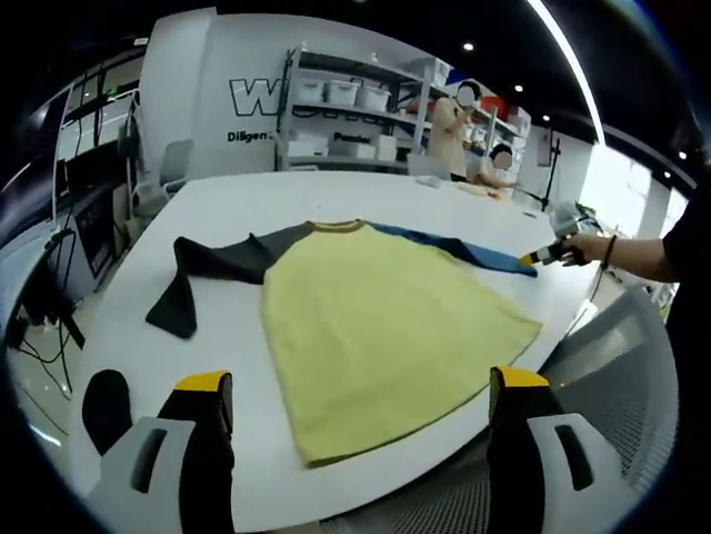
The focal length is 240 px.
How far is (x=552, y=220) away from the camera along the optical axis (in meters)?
0.39

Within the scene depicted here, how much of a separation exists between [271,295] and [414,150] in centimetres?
273.1

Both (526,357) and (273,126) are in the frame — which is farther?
(273,126)

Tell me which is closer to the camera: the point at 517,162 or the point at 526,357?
the point at 526,357

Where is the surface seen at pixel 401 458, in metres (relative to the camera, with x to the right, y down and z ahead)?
(0.033, 0.154, 0.141)

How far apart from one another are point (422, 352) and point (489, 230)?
596 millimetres

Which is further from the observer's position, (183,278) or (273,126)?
(273,126)

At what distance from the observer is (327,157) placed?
2.11m

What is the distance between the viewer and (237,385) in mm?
177

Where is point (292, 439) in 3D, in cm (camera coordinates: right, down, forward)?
(-5.4, 13.8, 14.5)

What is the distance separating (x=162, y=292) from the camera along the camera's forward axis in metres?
0.25

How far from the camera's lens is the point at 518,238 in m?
0.67

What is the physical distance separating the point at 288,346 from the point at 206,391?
0.527 ft

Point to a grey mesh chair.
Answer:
(618,367)

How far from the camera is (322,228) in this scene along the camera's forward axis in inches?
18.70

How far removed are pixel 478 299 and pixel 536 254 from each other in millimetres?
257

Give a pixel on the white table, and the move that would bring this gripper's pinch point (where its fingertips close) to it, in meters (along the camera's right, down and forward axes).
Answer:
(222, 200), offset (-0.414, -0.249, 0.480)

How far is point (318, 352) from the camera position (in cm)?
22.8

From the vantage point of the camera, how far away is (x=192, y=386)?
7.0 centimetres
